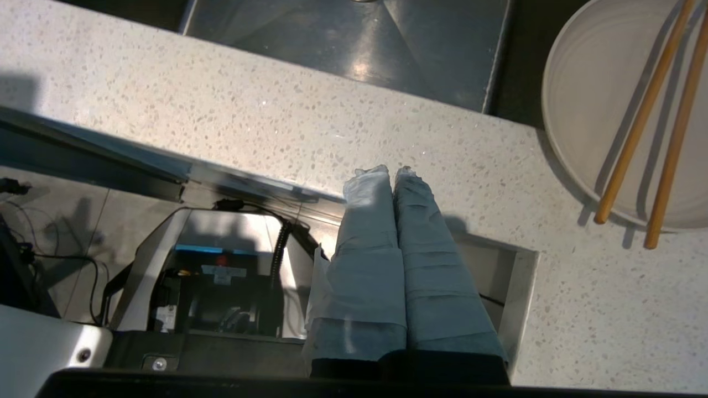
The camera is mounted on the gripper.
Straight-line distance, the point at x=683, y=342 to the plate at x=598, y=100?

About 21.4 centimeters

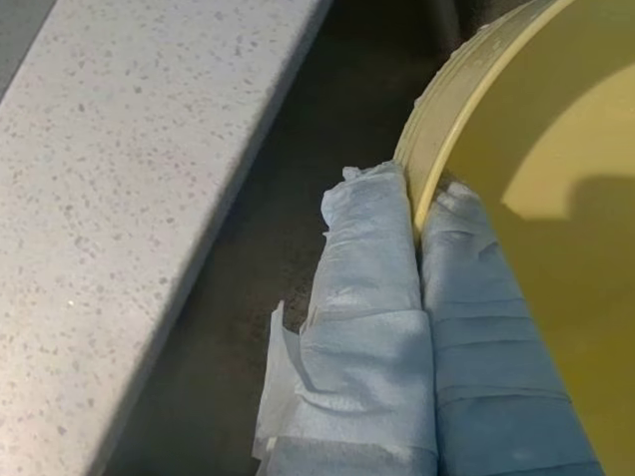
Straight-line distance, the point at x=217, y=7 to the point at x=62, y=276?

About 16.1 centimeters

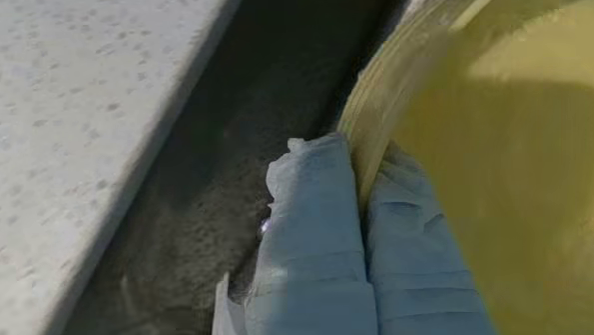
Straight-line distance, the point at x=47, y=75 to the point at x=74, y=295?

About 8.5 centimeters

